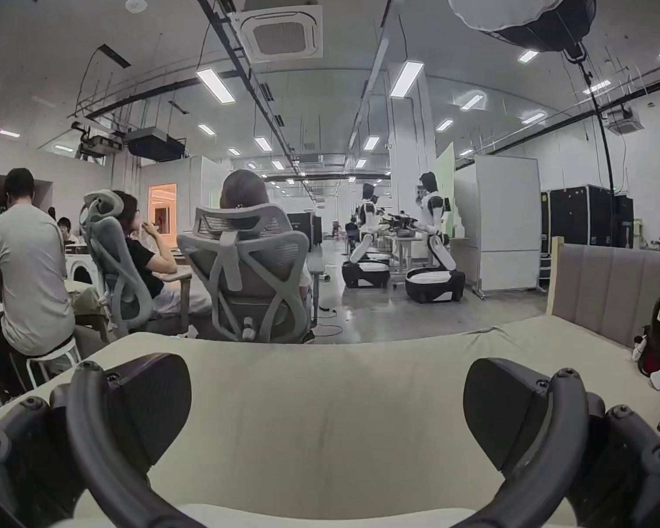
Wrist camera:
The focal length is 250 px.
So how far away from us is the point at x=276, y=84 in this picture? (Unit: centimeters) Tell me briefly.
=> The point at x=276, y=84 sits 534.7 cm from the camera.
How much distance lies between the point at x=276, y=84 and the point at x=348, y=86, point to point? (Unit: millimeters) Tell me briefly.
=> Taking depth into account, the point at x=276, y=84 and the point at x=348, y=86 are 1932 mm apart.
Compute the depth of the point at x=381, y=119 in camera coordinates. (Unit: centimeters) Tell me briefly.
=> Along the camera's viewing axis, the point at x=381, y=119 is 604.1 cm out.
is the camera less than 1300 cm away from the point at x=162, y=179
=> yes
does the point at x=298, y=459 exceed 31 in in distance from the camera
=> no
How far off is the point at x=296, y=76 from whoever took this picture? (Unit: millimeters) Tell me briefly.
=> The point at x=296, y=76 has a depth from the camera of 5104 mm.
